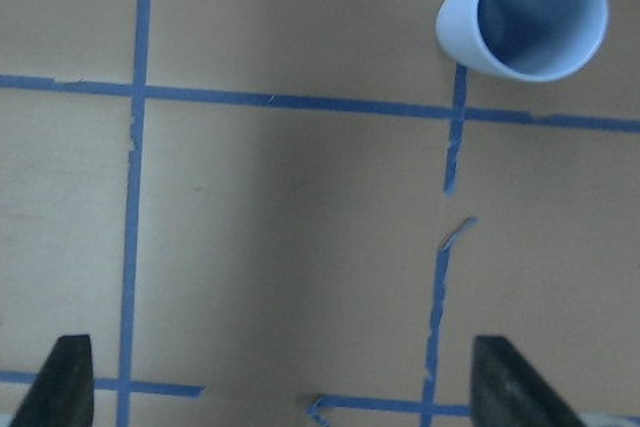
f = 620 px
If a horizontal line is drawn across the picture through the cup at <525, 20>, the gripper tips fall below it.
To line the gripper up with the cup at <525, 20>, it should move 19.3 cm to the right and 10.0 cm up.
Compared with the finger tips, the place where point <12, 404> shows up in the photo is lower.
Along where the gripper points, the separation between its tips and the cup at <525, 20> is 29.0 cm.
